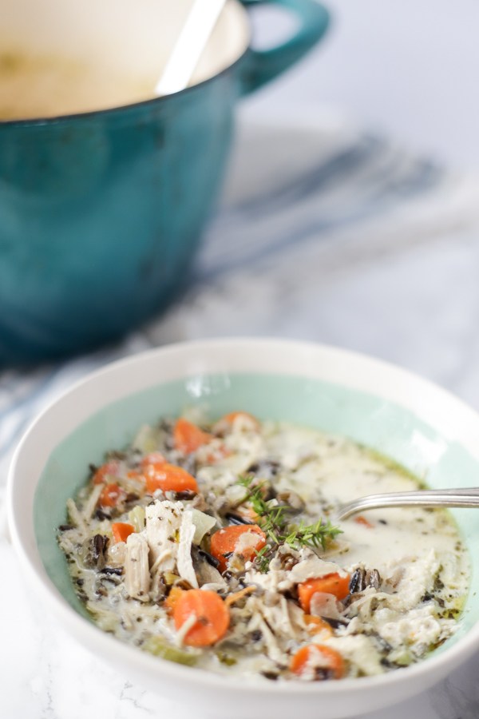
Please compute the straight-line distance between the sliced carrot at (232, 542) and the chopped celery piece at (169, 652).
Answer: about 5.7 centimeters
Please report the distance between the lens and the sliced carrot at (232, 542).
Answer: about 39.7 centimeters
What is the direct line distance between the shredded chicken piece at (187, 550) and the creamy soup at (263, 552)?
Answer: about 2.7 centimeters
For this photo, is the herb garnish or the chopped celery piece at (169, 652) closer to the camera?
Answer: the chopped celery piece
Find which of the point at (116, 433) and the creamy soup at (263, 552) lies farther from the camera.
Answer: the point at (116, 433)
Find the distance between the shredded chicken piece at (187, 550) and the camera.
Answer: about 38.5 centimeters
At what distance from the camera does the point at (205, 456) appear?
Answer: about 45.1 centimeters
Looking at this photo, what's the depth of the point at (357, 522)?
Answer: about 42.1 centimeters
